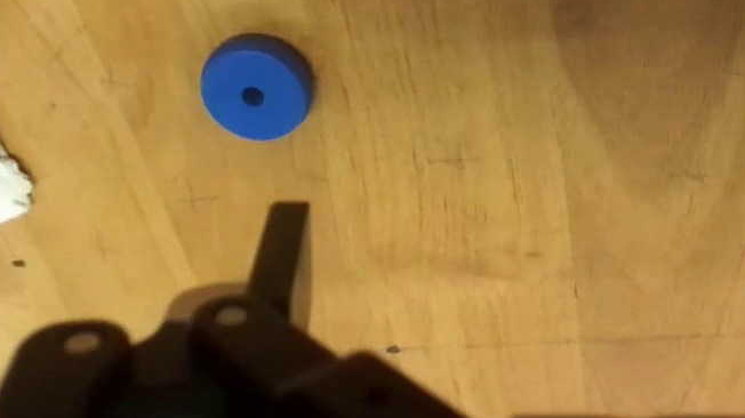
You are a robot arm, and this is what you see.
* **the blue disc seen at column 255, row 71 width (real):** 4 cm
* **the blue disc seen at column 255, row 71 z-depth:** 27 cm
